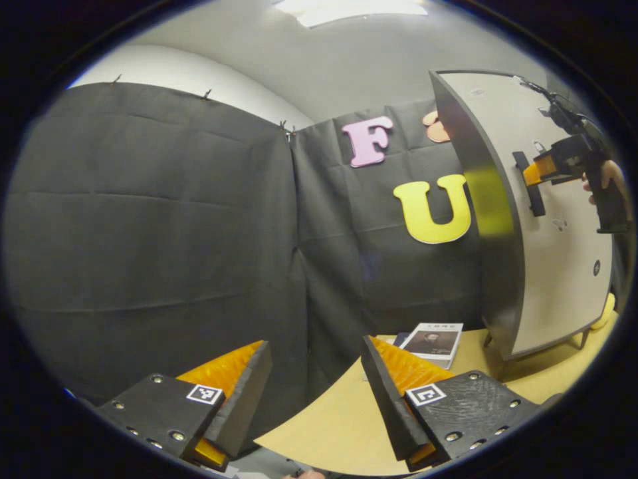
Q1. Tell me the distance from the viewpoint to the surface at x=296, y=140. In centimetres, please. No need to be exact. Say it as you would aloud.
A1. one hundred thirty-one centimetres

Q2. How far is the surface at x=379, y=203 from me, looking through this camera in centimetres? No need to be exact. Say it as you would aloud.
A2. one hundred three centimetres

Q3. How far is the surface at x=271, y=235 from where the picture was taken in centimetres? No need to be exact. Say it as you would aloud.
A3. one hundred three centimetres

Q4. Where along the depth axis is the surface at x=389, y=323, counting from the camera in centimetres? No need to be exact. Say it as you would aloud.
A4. ninety-five centimetres

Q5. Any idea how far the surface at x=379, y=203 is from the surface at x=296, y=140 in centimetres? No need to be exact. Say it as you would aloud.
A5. seventy-eight centimetres

